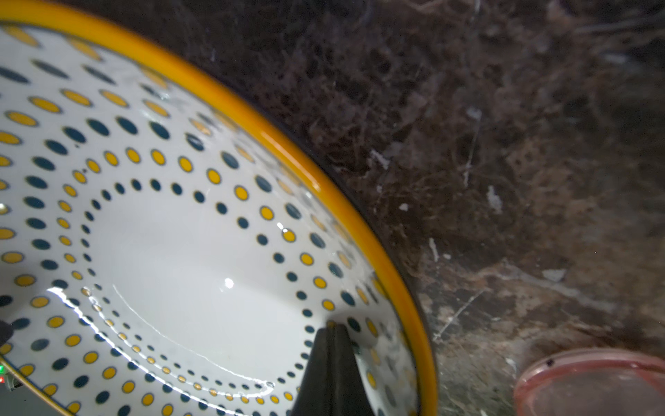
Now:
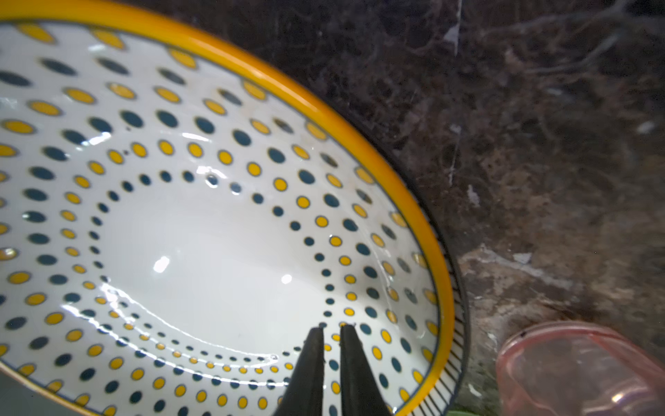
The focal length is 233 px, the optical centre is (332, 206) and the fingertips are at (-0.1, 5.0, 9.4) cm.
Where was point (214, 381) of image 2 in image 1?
[201, 405]
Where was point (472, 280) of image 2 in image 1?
[490, 300]
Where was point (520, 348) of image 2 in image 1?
[546, 379]
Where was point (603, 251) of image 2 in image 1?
[662, 268]
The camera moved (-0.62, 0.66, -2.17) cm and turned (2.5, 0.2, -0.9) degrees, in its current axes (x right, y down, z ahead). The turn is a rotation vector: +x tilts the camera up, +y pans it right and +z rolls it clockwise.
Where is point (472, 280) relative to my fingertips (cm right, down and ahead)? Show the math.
Same point in image 1: (490, 300)
Lens distortion: small
With the camera's turn undone = (490, 300) rotated by (-2.5, -0.2, 0.9) degrees = (490, 314)
Disparity in y = 314 - 280 = 34 px
Pixels from centre = 314 - 206 = 108 px
Depth = (focal length * move down - pixels from centre * move ahead) / disparity = (233 * 0.66 - 108 * (-2.17)) / 34 = (153.78 - (-234.36)) / 34 = 388.14 / 34 = 11.4 cm
Right of the camera ~ 6.9 cm
Down from the camera ~ 3.4 cm
Offset = (right, down, depth) - fingertips = (6.9, 3.4, 11.4) - (-0.1, 5.0, 9.4) = (7.0, -1.6, 2.0) cm
Would closing now pinch that exact spot? no
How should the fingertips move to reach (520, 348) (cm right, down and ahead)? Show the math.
Same point in image 1: (546, 379)
Lens distortion: small
With the camera's turn undone = (546, 379) rotated by (-2.5, -0.2, 0.9) degrees = (549, 398)
Disparity in y = 398 - 348 = 50 px
Pixels from centre = 398 - 206 = 192 px
Depth = (focal length * move down - pixels from centre * move ahead) / disparity = (233 * 0.66 - 192 * (-2.17)) / 50 = (153.78 - (-416.64)) / 50 = 570.42 / 50 = 11.4 cm
Right of the camera ~ 9.2 cm
Down from the camera ~ 6.6 cm
Offset = (right, down, depth) - fingertips = (9.2, 6.6, 11.4) - (-0.1, 5.0, 9.4) = (9.3, 1.6, 2.0) cm
Would closing now pinch that exact spot? no
